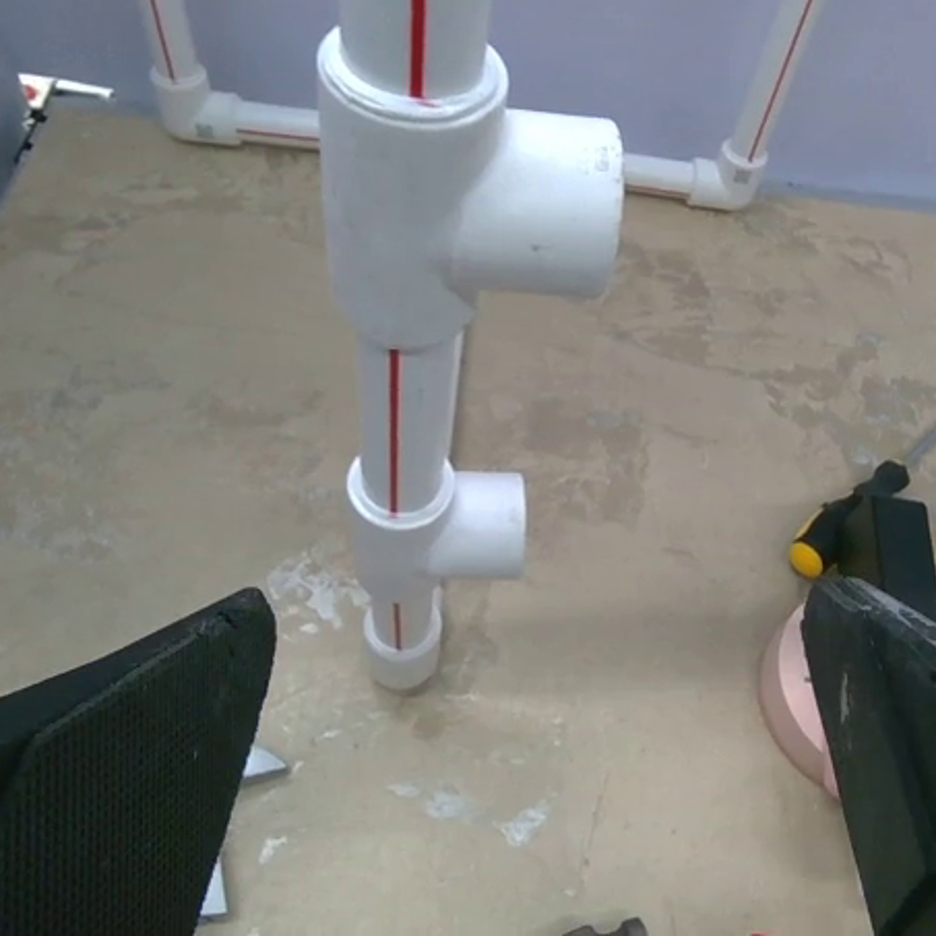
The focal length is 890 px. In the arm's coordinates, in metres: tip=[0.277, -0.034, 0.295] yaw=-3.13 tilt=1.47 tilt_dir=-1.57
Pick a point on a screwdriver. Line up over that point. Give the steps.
Screwdriver: at (821, 534)
Where the gripper would land: (467, 893)
Gap right in the image ≈ 0.170 m
Gap up in the image ≈ 0.173 m
Image right, in the arm's axes = (cos(yaw), sin(yaw)) = (cos(-3.13), sin(-3.13)) = (-1.000, -0.012)
Image up, in the arm's axes = (-sin(yaw), cos(yaw)) = (0.012, -1.000)
Move = gap right * image right + gap up * image up = 0.170 * (-1.000, -0.012) + 0.173 * (0.012, -1.000) = (-0.168, -0.175) m
Target = tip + move = (0.277, -0.034) + (-0.168, -0.175) = (0.109, -0.209) m
Length of the move = sqrt((-0.168)^2 + (-0.175)^2) = 0.243 m
Lined up before moving (within 0.02 m)? 0.243 >= 0.02, so no
